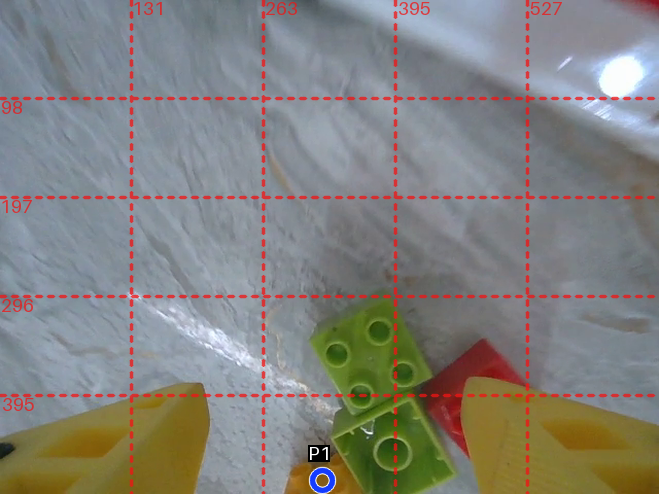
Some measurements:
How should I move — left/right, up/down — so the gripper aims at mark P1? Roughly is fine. Left: 0cm / down: 7cm.
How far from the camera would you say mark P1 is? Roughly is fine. 15cm.
